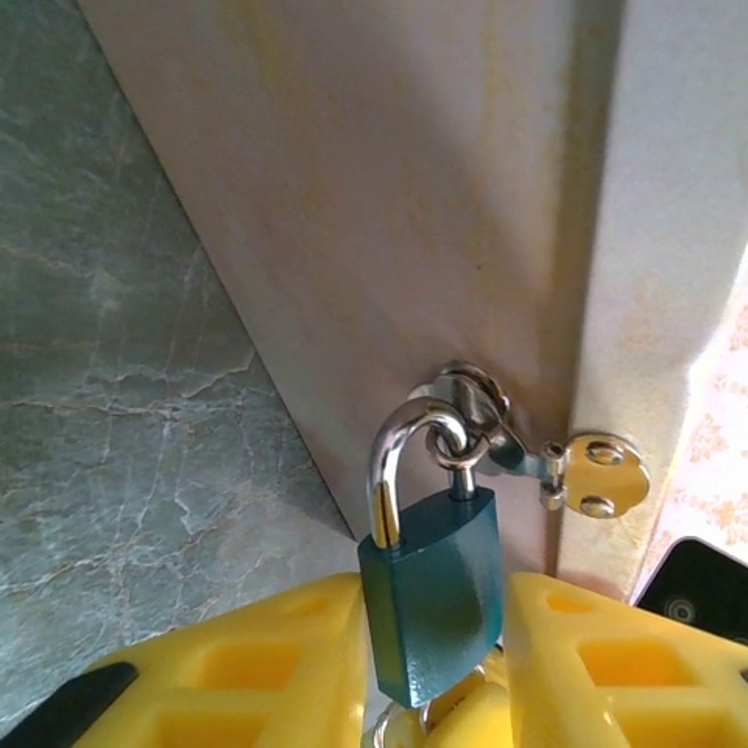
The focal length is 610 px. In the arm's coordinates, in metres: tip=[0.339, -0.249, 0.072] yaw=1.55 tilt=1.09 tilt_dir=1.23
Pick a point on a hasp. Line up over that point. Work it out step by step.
Hasp: at (600, 472)
Spot straight below the gripper: (436, 602)
Error right in the picture ≈ 0.014 m
Error up in the picture ≈ 0.025 m
Picture right, in the arm's axes = (cos(yaw), sin(yaw)) = (cos(1.55), sin(1.55)) = (0.021, 1.000)
Picture up, in the arm's axes = (-sin(yaw), cos(yaw)) = (-1.000, 0.021)
Move = error right × picture right + error up × picture up = 0.014 × (0.021, 1.000) + 0.025 × (-1.000, 0.021) = (-0.025, 0.015) m
Goal = tip + move = (0.339, -0.249) + (-0.025, 0.015) = (0.314, -0.234) m
Length of the move = √((-0.025)² + 0.015²) = 0.029 m
Lined up before the move (within 0.02 m)? 0.029 ≥ 0.02, so no
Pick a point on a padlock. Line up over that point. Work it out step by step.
Padlock: at (433, 585)
Spot straight below the gripper: (436, 602)
Error right in the picture ≈ -0.003 m
Error up in the picture ≈ 0.012 m
Picture right, in the arm's axes = (cos(yaw), sin(yaw)) = (cos(1.55), sin(1.55)) = (0.021, 1.000)
Picture up, in the arm's axes = (-sin(yaw), cos(yaw)) = (-1.000, 0.021)
Move = error right × picture right + error up × picture up = -0.003 × (0.021, 1.000) + 0.012 × (-1.000, 0.021) = (-0.012, -0.003) m
Goal = tip + move = (0.339, -0.249) + (-0.012, -0.003) = (0.327, -0.252) m
Length of the move = √((-0.012)² + (-0.003)²) = 0.012 m
Lined up before the move (within 0.02 m)? 0.012 < 0.02, so yes
